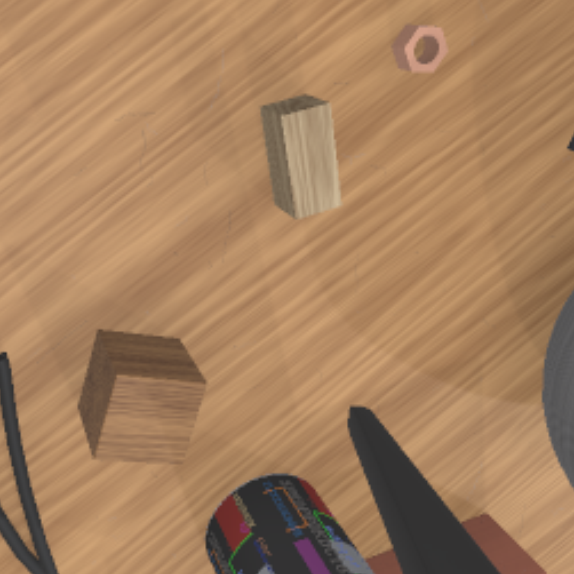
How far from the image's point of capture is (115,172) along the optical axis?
28.5 centimetres

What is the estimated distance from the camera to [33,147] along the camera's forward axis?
266 millimetres

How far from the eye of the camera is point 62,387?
12.41 inches

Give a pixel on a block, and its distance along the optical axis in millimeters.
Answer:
[300,156], 295 millimeters

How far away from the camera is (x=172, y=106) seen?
285 mm

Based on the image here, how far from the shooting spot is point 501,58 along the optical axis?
345mm

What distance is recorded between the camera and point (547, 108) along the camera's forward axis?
1.208 feet

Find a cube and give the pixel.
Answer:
[140,399]

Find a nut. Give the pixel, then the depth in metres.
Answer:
(431,49), 0.321 metres

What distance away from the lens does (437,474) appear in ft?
1.45
